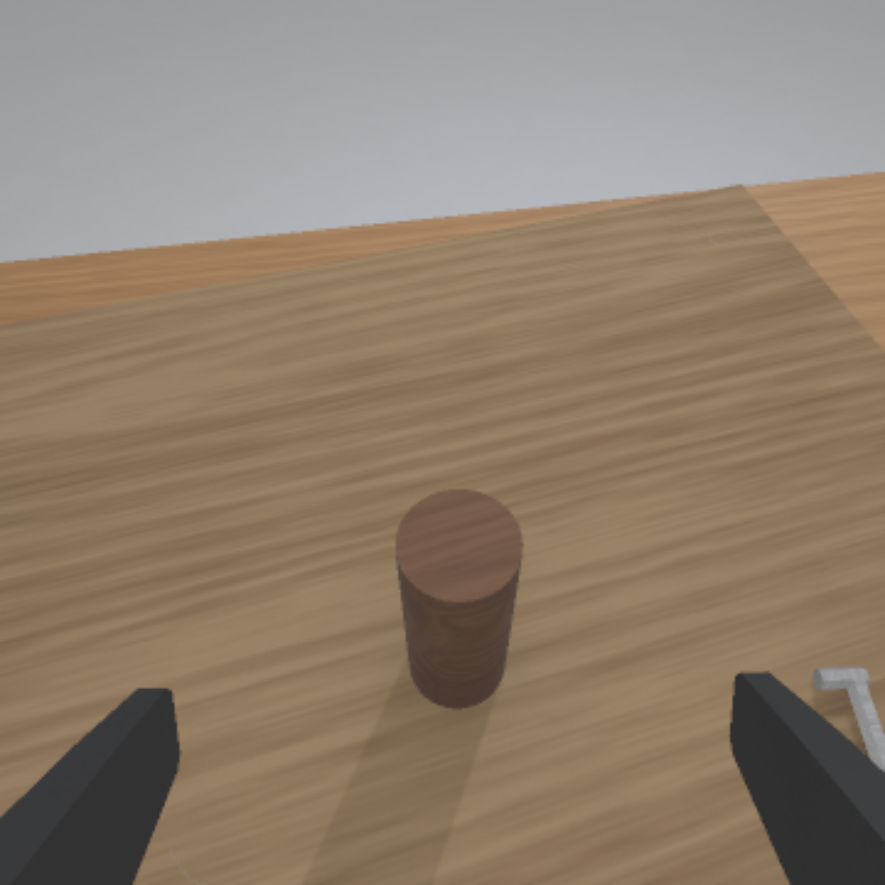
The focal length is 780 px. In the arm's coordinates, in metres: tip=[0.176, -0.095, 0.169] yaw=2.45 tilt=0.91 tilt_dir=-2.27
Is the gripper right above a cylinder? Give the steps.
Cylinder: at (458, 593)
Spot straight below the gripper: (454, 849)
Gap right in the picture: about 0.001 m
Gap up in the picture: about 0.038 m
Picture right, in the arm's axes = (cos(yaw), sin(yaw)) = (cos(2.45), sin(2.45)) = (-0.770, 0.638)
Picture up, in the arm's axes = (-sin(yaw), cos(yaw)) = (-0.638, -0.770)
Move = gap right * picture right + gap up * picture up = 0.001 * (-0.770, 0.638) + 0.038 * (-0.638, -0.770) = (-0.025, -0.029) m
New position = tip + move = (0.176, -0.095) + (-0.025, -0.029) = (0.151, -0.124) m
Length of the move = sqrt((-0.025)^2 + (-0.029)^2) = 0.038 m
Lined up (within 0.02 m)? 0.038 >= 0.02, so no
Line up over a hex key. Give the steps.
Hex key: at (864, 711)
Spot straight below the gripper: (454, 849)
Gap right in the picture: about 0.116 m
Gap up in the picture: about 0.031 m
Picture right, in the arm's axes = (cos(yaw), sin(yaw)) = (cos(2.45), sin(2.45)) = (-0.770, 0.638)
Picture up, in the arm's axes = (-sin(yaw), cos(yaw)) = (-0.638, -0.770)
Move = gap right * picture right + gap up * picture up = 0.116 * (-0.770, 0.638) + 0.031 * (-0.638, -0.770) = (-0.109, 0.050) m
New position = tip + move = (0.176, -0.095) + (-0.109, 0.050) = (0.067, -0.045) m
Length of the move = sqrt((-0.109)^2 + 0.050^2) = 0.120 m
Lined up already (within 0.02 m)? 0.120 >= 0.02, so no
